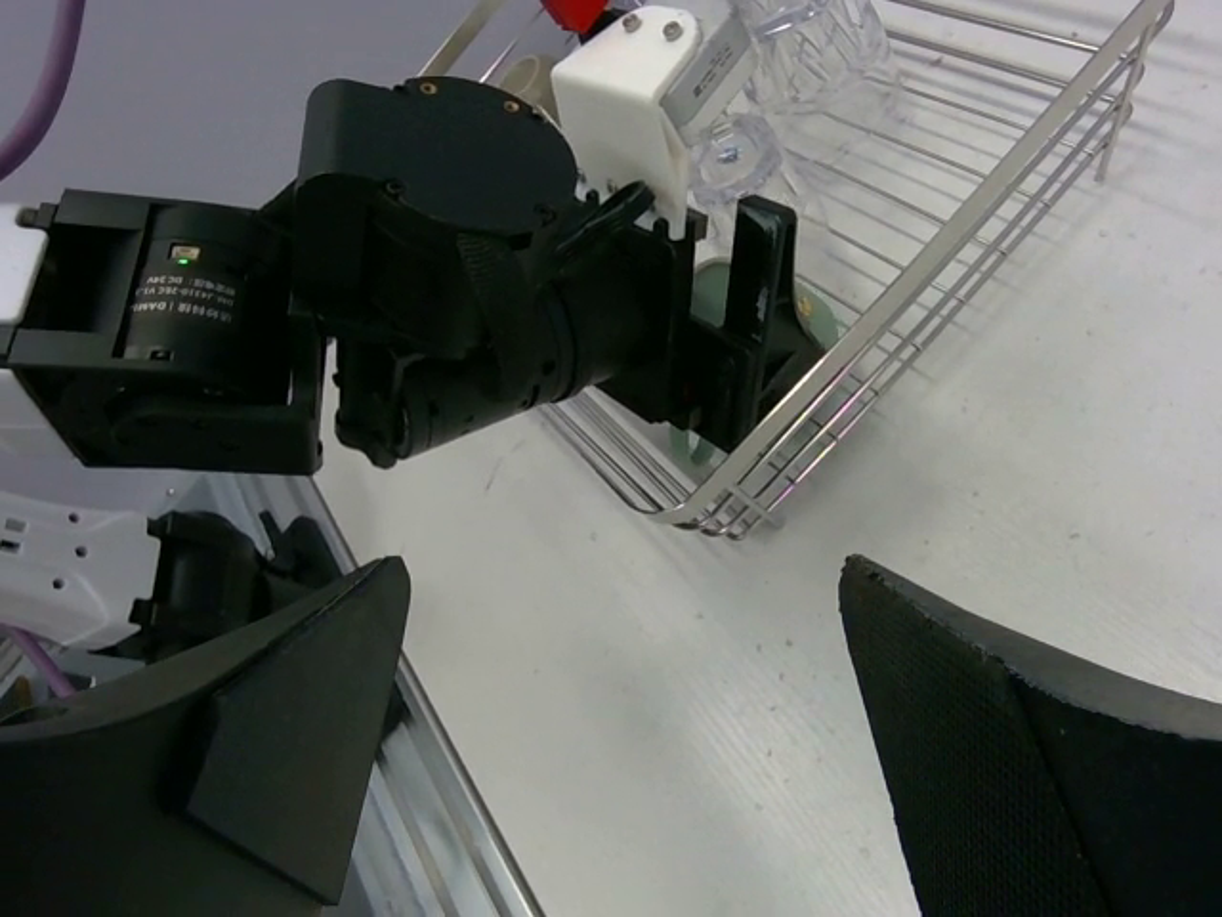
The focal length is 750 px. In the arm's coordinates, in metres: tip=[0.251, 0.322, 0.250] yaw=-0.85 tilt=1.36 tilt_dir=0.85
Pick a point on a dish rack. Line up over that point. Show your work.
Dish rack: pixel (944, 186)
Spot straight below the gripper: (886, 709)
Offset right in the image ≈ 0.072 m
Offset up in the image ≈ 0.265 m
Image right, in the arm's axes = (cos(yaw), sin(yaw)) = (cos(-0.85), sin(-0.85)) = (0.660, -0.751)
Image up, in the arm's axes = (-sin(yaw), cos(yaw)) = (0.751, 0.660)
Move = offset right × image right + offset up × image up = 0.072 × (0.660, -0.751) + 0.265 × (0.751, 0.660) = (0.247, 0.121) m
Target = tip + move = (0.251, 0.322) + (0.247, 0.121) = (0.498, 0.443) m
Distance to move = √(0.247² + 0.121²) = 0.275 m
Lined up before moving (within 0.02 m)? 0.275 ≥ 0.02, so no
